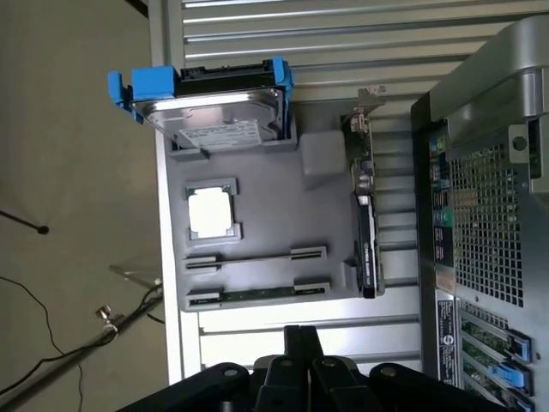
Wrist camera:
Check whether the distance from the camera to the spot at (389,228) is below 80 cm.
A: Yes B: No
A
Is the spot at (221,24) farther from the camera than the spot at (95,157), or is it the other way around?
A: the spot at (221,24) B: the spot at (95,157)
B
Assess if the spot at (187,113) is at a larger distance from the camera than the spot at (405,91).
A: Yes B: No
B
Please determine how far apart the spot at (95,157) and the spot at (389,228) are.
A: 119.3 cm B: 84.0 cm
A
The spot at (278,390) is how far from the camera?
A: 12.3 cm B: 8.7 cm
B
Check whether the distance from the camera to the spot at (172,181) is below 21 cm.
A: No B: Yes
A
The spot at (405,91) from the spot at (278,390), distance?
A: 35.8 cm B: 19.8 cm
A
